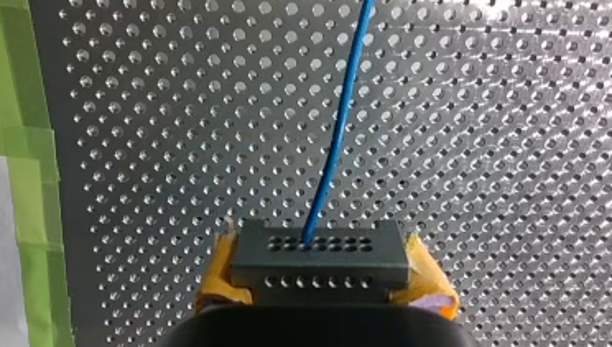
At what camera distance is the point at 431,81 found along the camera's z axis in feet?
1.31

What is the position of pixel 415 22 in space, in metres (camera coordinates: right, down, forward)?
(0.084, -0.116, 0.381)

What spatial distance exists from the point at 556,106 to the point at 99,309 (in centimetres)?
44.7

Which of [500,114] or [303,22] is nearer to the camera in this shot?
[303,22]

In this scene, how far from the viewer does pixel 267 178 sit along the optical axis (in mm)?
430

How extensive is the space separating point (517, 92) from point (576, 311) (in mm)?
236

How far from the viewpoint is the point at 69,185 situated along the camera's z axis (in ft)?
1.39

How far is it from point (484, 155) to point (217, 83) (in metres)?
0.23

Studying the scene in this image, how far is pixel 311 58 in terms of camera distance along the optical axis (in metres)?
0.39

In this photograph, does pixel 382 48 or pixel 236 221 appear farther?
pixel 236 221

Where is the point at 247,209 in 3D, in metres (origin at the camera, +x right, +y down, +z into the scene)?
(-0.052, 0.032, 0.437)

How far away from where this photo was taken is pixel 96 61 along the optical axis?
0.39 m

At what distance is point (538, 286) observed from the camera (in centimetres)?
47.5

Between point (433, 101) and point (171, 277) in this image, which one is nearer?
point (433, 101)

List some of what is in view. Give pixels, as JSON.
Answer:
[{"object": "connector", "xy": [319, 255]}, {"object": "blue cable", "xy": [344, 111]}]

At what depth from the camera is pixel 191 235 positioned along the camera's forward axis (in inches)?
17.51

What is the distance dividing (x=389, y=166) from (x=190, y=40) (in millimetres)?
191

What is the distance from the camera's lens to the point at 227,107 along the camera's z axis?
403 mm
